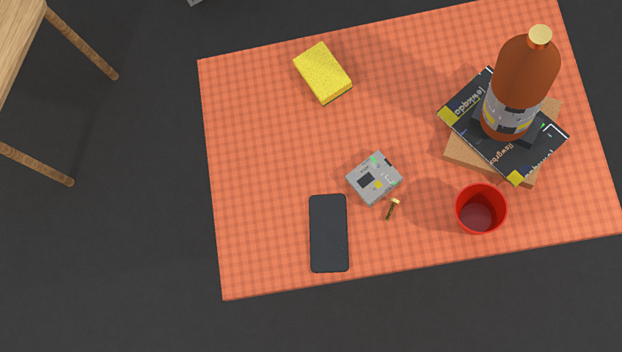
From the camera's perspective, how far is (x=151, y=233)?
1885mm

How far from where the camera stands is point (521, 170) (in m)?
1.12

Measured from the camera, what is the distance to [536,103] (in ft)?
3.10

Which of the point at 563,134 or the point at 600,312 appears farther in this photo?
the point at 600,312

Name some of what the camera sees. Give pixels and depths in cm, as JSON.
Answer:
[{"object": "phone", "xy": [328, 233], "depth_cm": 117.2}, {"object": "sponge", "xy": [323, 73], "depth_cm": 123.8}, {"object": "cup", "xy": [480, 208], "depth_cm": 114.7}, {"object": "box", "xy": [374, 178], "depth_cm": 116.8}]

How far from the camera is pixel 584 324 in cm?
163.4

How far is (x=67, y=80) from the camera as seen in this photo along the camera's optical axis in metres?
2.08

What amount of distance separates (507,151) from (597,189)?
0.18m

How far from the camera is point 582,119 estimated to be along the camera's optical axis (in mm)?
1168

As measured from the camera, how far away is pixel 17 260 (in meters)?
1.93

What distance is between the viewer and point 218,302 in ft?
5.89

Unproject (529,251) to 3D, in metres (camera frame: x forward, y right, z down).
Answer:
(1.705, 0.605, 0.210)

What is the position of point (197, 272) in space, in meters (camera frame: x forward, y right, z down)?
(1.830, -0.336, 0.286)

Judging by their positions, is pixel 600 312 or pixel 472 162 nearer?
pixel 472 162

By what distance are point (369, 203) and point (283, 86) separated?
0.31 m

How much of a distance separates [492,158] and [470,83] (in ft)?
0.51

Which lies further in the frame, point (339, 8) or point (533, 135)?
point (339, 8)

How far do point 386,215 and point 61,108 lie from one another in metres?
1.35
